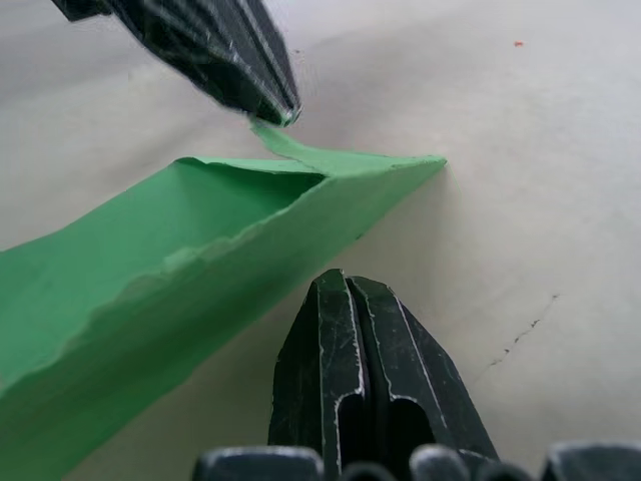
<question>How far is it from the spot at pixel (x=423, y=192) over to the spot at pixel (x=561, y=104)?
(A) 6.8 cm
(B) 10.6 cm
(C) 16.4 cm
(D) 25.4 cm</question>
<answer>A</answer>
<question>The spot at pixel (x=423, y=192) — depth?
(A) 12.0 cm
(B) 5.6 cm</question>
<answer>A</answer>
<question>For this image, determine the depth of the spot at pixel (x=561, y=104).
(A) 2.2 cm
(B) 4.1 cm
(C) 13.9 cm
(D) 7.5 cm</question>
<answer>C</answer>
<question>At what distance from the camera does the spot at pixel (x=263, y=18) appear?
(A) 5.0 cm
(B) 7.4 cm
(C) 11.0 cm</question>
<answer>C</answer>
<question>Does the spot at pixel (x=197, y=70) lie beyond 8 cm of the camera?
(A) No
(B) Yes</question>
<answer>B</answer>
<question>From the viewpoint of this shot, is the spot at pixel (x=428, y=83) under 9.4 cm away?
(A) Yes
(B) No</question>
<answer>B</answer>
